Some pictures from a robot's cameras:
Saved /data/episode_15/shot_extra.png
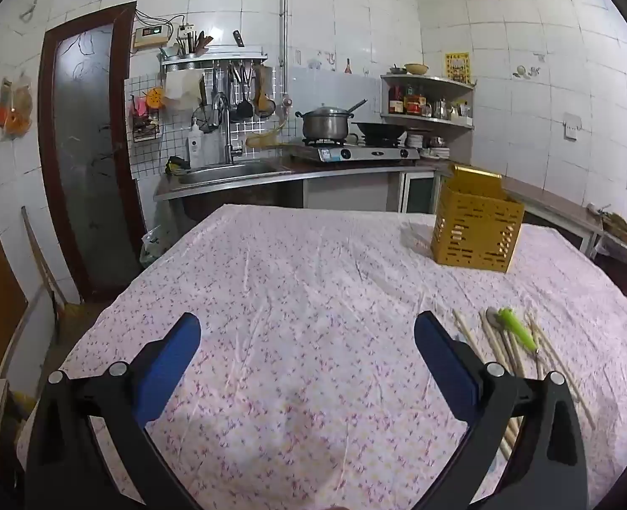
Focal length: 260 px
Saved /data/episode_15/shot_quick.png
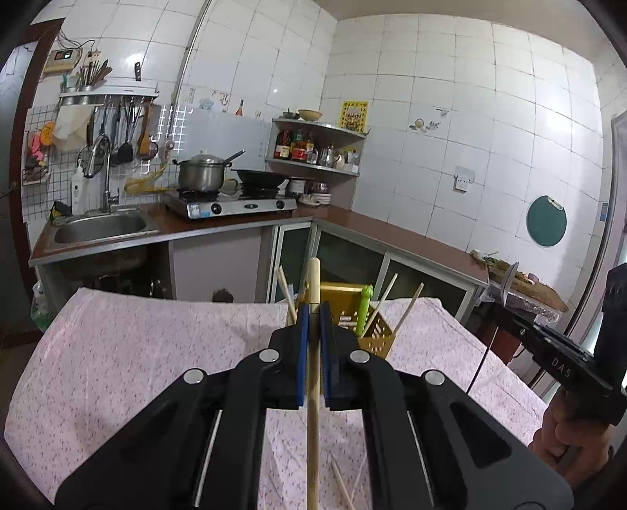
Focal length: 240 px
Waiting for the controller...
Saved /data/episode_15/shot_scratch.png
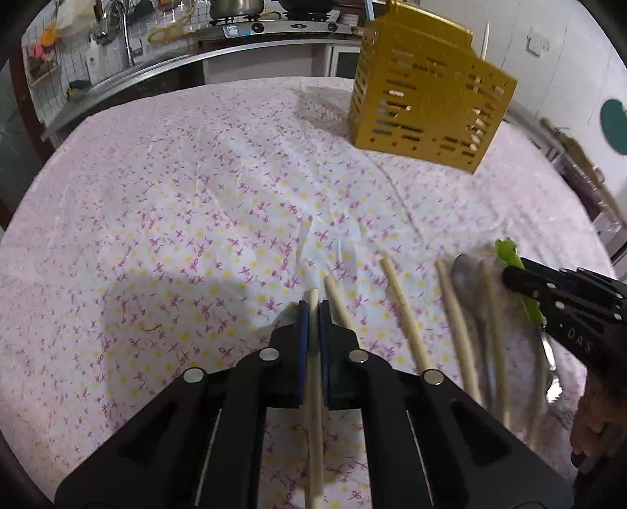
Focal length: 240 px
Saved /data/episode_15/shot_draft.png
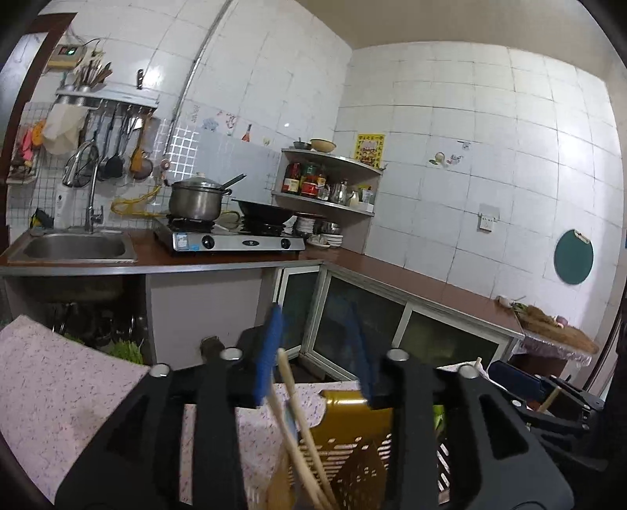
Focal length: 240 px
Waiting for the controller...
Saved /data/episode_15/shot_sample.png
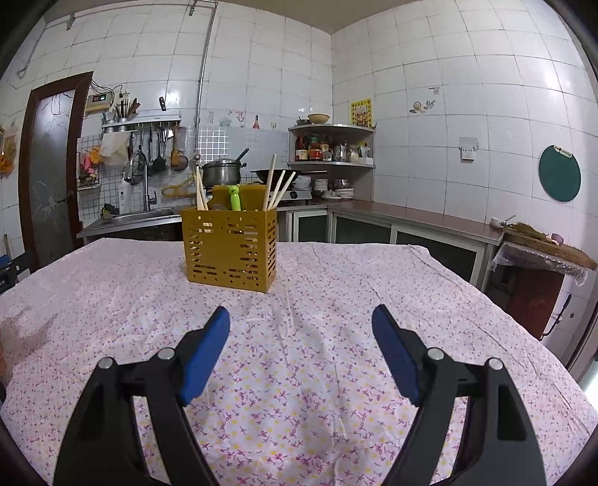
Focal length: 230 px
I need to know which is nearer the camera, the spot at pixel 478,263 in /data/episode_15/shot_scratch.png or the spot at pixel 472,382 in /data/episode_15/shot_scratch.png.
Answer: The spot at pixel 472,382 in /data/episode_15/shot_scratch.png
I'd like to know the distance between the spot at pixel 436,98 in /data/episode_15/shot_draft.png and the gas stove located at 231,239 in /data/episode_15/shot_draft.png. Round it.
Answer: ~173 centimeters
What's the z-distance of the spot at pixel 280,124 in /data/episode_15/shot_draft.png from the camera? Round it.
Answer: ~154 centimeters
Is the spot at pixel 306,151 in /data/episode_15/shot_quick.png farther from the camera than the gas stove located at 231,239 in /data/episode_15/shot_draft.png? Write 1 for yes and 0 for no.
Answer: 1
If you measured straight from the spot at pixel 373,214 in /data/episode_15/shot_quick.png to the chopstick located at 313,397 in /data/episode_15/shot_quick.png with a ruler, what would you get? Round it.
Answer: ~189 centimeters
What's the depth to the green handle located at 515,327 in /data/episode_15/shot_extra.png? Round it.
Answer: ~25 centimeters
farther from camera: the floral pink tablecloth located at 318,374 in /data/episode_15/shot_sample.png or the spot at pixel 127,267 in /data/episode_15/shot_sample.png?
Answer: The spot at pixel 127,267 in /data/episode_15/shot_sample.png
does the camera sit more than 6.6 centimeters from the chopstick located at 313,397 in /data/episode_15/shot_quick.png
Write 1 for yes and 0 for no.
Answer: 1
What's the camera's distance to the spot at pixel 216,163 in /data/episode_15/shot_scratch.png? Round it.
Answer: ~18 centimeters
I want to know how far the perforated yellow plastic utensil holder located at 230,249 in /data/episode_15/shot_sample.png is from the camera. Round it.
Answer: ~35 centimeters
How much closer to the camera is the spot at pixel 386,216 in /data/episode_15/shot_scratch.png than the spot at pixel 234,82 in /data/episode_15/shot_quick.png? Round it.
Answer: 111 centimeters
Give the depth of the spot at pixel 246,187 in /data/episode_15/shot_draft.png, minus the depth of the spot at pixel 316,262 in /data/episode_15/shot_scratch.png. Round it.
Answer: 137 centimeters
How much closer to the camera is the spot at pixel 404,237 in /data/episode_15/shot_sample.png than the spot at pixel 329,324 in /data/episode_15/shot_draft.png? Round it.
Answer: 25 centimeters
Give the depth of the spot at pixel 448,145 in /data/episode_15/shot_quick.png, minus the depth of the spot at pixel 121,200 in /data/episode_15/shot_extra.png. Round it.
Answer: 22 centimeters
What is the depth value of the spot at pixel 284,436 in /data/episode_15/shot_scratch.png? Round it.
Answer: ~9 centimeters
